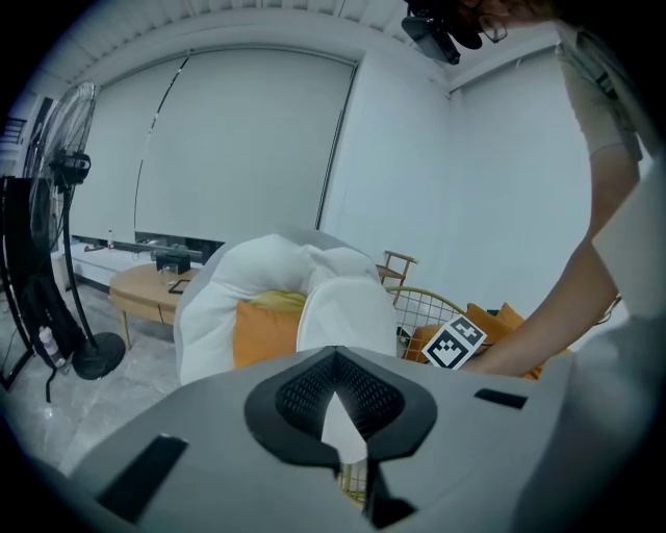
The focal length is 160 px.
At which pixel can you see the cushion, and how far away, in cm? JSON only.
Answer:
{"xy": [302, 292], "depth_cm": 54.5}

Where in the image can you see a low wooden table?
[142,292]

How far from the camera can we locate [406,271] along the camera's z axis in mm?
964

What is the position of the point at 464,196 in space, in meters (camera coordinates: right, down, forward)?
(1.138, -0.603, 1.045)

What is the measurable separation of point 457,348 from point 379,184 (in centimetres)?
117.7

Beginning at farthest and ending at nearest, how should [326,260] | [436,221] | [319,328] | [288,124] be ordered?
[436,221], [288,124], [326,260], [319,328]

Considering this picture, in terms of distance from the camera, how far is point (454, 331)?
0.204 metres

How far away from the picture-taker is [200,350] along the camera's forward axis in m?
0.362

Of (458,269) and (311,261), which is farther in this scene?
(458,269)

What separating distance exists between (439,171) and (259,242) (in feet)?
5.294

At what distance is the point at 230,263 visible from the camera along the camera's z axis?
428 millimetres

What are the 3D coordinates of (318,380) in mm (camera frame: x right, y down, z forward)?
(-8, 70, 83)

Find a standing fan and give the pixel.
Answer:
(62,208)

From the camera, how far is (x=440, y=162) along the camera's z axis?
113.2 centimetres

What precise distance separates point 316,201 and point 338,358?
4.127ft

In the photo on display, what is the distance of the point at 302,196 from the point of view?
3.836 feet

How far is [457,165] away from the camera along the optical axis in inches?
42.22

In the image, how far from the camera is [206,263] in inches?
18.44

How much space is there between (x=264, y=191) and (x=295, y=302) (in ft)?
3.262

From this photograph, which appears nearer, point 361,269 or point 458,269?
point 361,269
